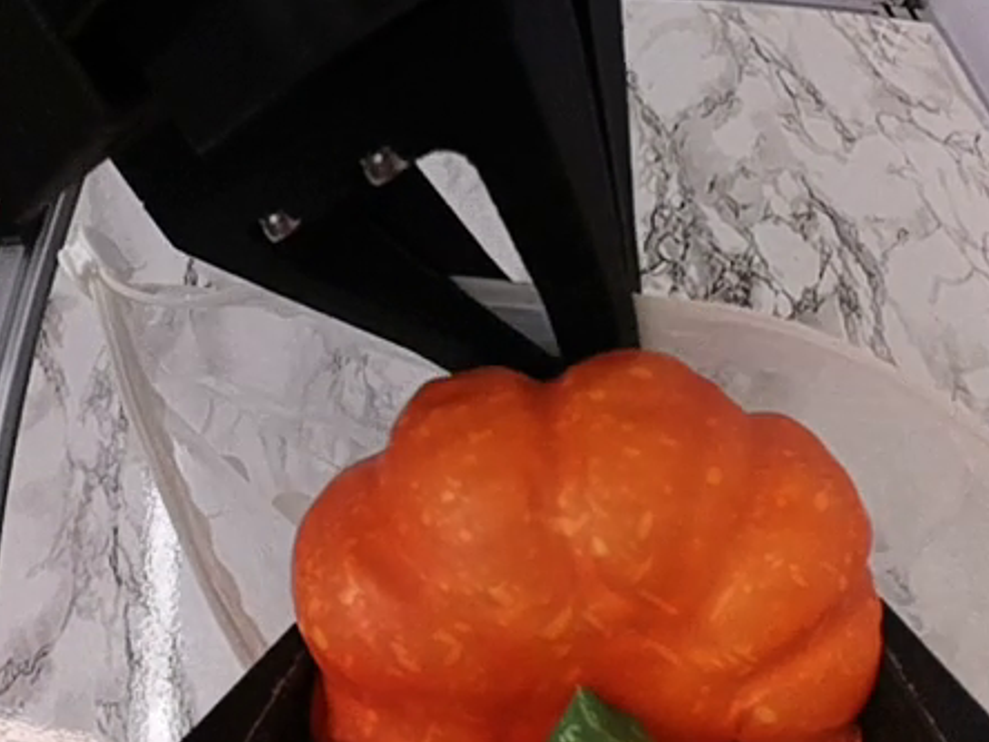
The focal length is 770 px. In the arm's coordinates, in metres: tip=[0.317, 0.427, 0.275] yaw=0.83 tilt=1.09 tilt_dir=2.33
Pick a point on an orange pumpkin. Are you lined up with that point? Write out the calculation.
Orange pumpkin: pixel (582, 578)
Spot straight below the gripper: (572, 659)
Gap right in the picture: about -0.003 m
Gap up in the picture: about 0.006 m
Picture right, in the arm's axes = (cos(yaw), sin(yaw)) = (cos(0.83), sin(0.83)) = (0.675, 0.738)
Picture up, in the arm's axes = (-sin(yaw), cos(yaw)) = (-0.738, 0.675)
Move = gap right * picture right + gap up * picture up = -0.003 * (0.675, 0.738) + 0.006 * (-0.738, 0.675) = (-0.006, 0.002) m
Goal = tip + move = (0.317, 0.427) + (-0.006, 0.002) = (0.311, 0.429) m
Distance to move = sqrt((-0.006)^2 + 0.002^2) = 0.006 m
Lined up (within 0.02 m)? 0.006 < 0.02, so yes
